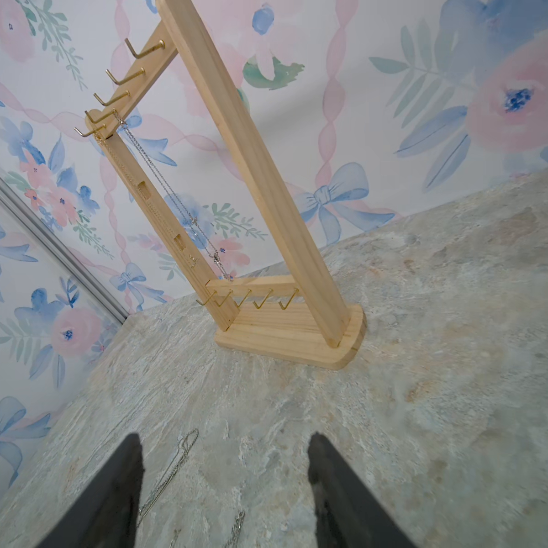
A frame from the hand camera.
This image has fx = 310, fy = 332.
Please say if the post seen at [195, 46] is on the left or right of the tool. Left.
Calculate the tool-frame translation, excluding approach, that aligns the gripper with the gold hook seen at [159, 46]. 6.3 cm to the left; 13.3 cm up.
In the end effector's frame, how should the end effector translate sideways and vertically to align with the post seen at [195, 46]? 3.0 cm to the left; 13.0 cm up.
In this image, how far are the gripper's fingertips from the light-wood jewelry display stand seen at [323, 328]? ~28.4 cm.
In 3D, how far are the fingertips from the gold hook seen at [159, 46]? ~29.2 cm.
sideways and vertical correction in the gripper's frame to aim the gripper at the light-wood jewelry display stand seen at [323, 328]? 10.7 cm to the right; 12.4 cm down.
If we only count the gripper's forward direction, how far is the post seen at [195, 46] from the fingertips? ~23.3 cm.
